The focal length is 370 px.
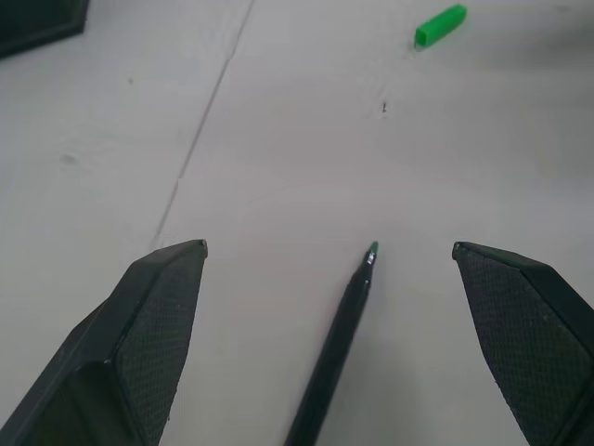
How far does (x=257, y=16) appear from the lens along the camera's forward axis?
304 mm

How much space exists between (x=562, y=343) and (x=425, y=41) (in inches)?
8.62

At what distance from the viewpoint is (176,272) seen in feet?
0.266

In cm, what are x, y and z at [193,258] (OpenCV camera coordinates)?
(-2.7, 0.9, 9.4)

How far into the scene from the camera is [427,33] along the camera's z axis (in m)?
0.224

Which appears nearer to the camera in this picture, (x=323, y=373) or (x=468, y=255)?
(x=468, y=255)

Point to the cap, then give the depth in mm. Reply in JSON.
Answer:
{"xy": [440, 25], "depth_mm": 228}

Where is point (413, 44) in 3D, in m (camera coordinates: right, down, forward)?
(0.078, -0.121, 0.243)

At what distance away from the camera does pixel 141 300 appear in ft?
0.213

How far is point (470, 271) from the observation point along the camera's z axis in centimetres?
9.5

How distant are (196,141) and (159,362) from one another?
20.3 cm

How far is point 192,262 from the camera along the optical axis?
3.65 inches

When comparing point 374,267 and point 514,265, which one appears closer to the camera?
point 514,265

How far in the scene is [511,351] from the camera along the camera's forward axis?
0.076 m

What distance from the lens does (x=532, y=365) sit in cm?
6.9

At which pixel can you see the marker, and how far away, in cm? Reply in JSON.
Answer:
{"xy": [332, 357], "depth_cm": 14.7}

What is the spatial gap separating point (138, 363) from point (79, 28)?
41.3 centimetres

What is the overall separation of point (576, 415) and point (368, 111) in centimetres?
19.2
